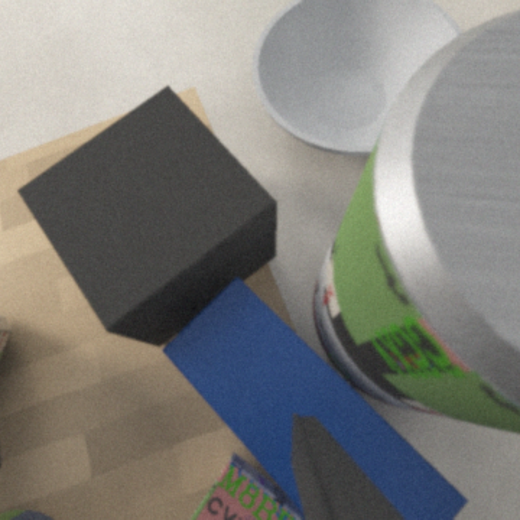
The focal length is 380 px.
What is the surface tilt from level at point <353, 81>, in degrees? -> Roughly 0°
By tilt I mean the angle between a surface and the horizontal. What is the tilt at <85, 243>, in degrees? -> Roughly 0°
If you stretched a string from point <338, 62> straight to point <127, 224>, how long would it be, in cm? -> Roughly 14.4 centimeters
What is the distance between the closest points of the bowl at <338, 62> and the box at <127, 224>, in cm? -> Roughly 3.3 centimeters
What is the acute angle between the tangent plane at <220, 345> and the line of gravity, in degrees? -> Roughly 90°
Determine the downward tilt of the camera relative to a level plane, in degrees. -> Roughly 72°
